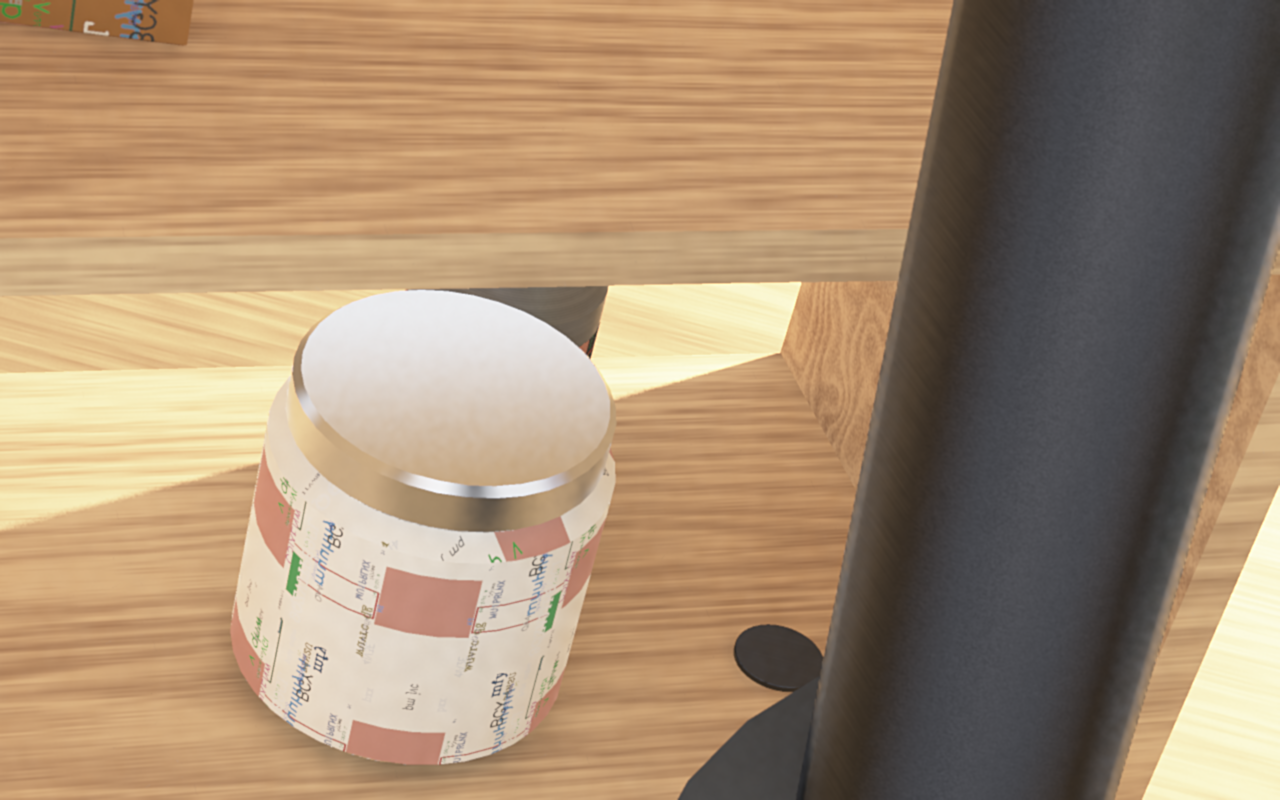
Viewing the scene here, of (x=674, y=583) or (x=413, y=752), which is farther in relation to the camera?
(x=674, y=583)

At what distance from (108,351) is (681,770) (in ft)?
0.76

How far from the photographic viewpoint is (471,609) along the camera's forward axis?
2.531ft

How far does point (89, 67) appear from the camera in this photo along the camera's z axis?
0.65m

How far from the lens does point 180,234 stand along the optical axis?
607mm

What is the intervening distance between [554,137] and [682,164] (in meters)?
0.03

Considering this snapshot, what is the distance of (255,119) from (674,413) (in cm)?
32.8

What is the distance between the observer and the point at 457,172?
645mm

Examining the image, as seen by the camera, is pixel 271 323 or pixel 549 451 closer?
pixel 549 451

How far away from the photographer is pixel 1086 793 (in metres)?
0.59

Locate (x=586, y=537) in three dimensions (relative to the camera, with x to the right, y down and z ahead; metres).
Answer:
(-0.013, 0.034, 0.783)

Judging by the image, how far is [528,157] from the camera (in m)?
0.66

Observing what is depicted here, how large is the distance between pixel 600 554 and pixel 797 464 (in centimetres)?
8.3

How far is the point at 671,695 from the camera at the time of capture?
85.3cm

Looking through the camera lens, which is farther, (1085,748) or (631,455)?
(631,455)

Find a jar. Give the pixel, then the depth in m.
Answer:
(424, 527), 0.760 m

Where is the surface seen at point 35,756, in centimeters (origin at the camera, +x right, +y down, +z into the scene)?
(-15.2, 8.9, 78.4)

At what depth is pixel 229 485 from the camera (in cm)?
88.2
